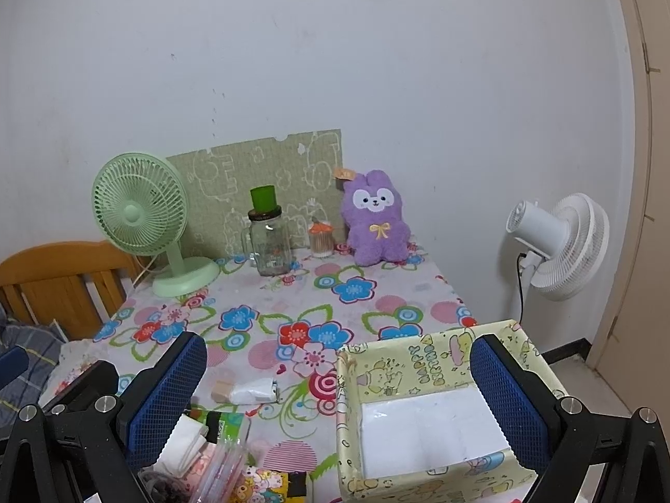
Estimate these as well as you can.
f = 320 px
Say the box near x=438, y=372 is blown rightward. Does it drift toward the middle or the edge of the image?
the edge
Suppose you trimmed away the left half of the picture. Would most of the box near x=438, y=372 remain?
yes
